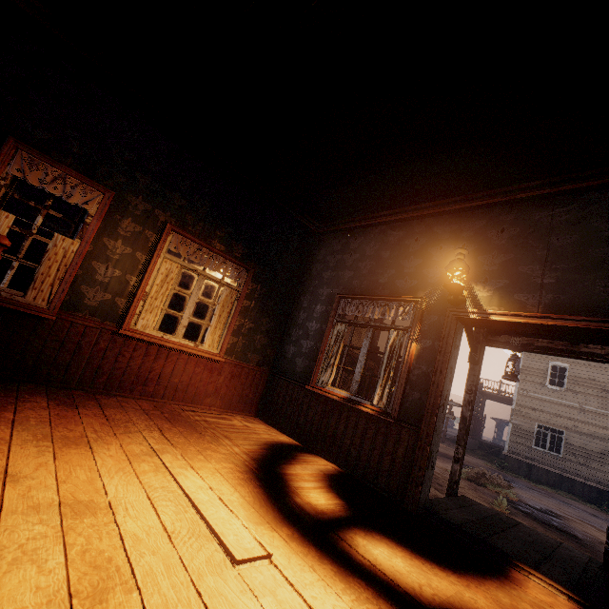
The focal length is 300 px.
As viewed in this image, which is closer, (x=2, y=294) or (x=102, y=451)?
(x=102, y=451)

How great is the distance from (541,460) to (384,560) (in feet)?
73.8

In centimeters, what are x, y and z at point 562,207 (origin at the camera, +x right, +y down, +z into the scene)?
(284, -106, 335)

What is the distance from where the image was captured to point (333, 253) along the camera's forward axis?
18.9 ft

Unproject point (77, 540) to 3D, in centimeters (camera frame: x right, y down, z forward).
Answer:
(-109, 113, 146)

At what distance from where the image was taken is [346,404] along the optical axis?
14.2 feet

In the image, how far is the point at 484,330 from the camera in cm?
514

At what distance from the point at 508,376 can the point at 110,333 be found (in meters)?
5.87

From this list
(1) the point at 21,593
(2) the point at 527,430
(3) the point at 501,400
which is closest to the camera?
(1) the point at 21,593

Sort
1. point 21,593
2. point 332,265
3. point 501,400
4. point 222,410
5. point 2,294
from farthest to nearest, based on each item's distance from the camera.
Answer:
point 501,400
point 332,265
point 222,410
point 2,294
point 21,593

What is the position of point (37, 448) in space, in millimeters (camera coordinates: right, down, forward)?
(-1892, 1022, 2158)

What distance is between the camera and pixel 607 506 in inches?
642

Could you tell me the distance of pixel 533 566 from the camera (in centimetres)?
283

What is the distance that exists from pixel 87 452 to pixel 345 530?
2095 millimetres

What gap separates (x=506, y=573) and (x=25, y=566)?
3.35 m

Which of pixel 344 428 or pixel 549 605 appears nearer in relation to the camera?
pixel 549 605

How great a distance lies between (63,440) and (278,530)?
181cm

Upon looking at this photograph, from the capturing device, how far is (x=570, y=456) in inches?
696

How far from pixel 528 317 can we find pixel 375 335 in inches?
1464

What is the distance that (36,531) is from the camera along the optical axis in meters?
1.44

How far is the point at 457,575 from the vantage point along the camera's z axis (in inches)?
89.4

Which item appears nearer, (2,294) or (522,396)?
(2,294)

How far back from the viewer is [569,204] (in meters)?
3.32
